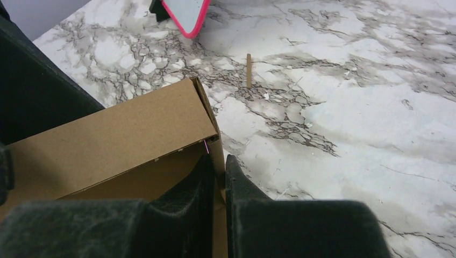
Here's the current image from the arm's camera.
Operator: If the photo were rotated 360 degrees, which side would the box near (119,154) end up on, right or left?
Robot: left
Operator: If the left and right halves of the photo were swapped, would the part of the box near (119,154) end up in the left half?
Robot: no
